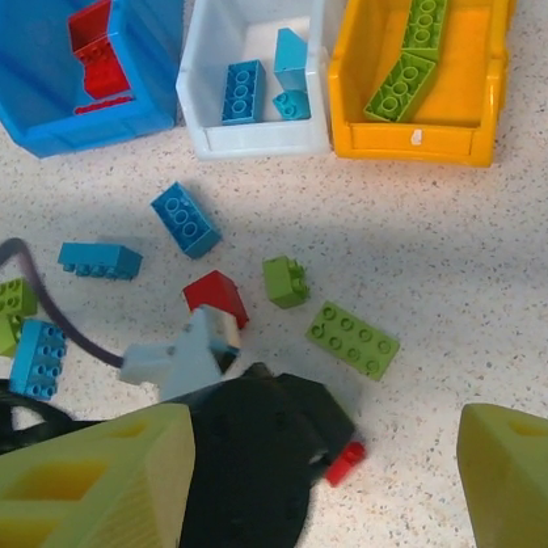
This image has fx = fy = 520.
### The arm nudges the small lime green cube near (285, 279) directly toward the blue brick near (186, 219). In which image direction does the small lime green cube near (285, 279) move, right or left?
Left.

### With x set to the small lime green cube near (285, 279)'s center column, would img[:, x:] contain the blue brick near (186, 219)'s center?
No.

